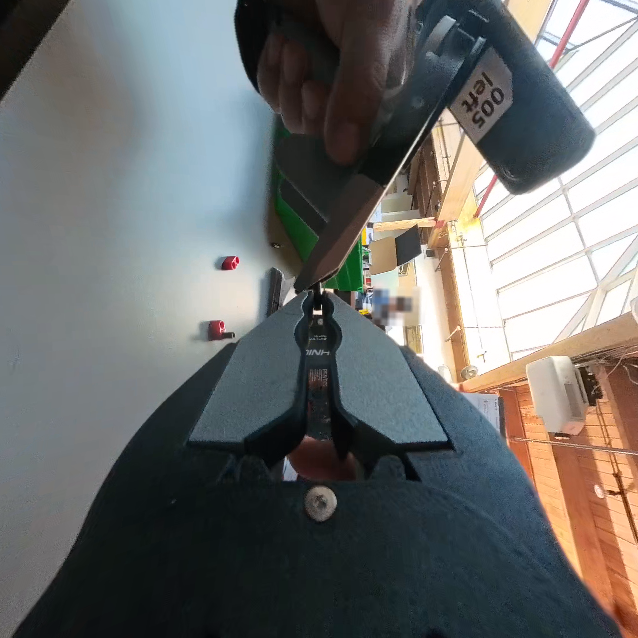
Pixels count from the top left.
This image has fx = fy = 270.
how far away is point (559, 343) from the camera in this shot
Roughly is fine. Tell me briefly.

The camera is 3.00 meters from point (559, 343).

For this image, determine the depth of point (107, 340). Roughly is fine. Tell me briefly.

0.12 meters, roughly.

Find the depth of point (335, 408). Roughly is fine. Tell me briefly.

Estimated at 0.07 meters.

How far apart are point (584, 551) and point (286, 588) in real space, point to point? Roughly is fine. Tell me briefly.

I get 5.18 meters.

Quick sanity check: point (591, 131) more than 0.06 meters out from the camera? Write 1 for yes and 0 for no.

1

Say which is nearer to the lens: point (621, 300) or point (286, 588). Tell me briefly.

Point (286, 588), it seems.

